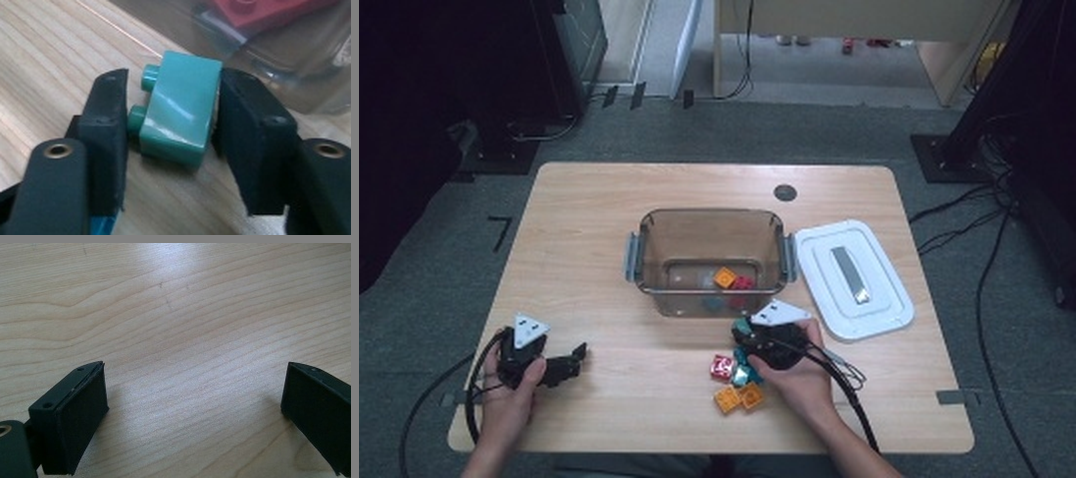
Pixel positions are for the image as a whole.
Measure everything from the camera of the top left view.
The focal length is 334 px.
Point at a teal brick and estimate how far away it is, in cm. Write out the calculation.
Position in the image: (175, 109)
Edges: (162, 157), (185, 55)
Apparent size = sqrt((185 - 162)**2 + (157 - 55)**2) = 105 px
Real size ~ 3.1 cm
Distance = focal length * real size / apparent size = 334 * 3.1 / 105 = 9.9 cm
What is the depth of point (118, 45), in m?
0.131
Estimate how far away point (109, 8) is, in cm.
14.1
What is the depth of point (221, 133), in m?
0.092
